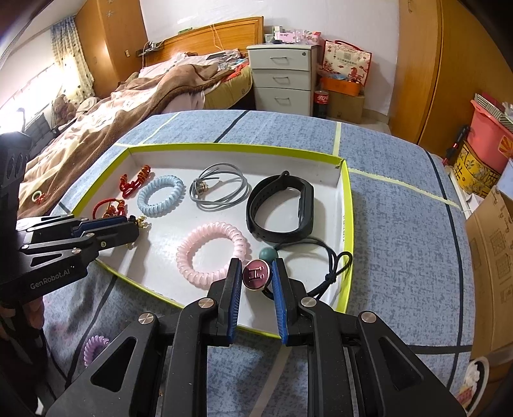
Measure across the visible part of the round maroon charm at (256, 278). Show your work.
Real size ≈ 1.8 cm
Edges: (256, 259), (256, 290)
Size in pixels = 290 - 259 = 31 px
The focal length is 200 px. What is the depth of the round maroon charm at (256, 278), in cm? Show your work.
Depth = focal length · real size / size in pixels = 200 · 1.8 / 31 = 11.6 cm
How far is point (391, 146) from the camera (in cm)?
21.8
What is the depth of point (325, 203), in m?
0.170
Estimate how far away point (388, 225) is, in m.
0.148
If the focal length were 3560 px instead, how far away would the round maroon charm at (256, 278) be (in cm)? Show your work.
Depth = focal length · real size / size in pixels = 3560 · 1.8 / 31 = 206.7 cm
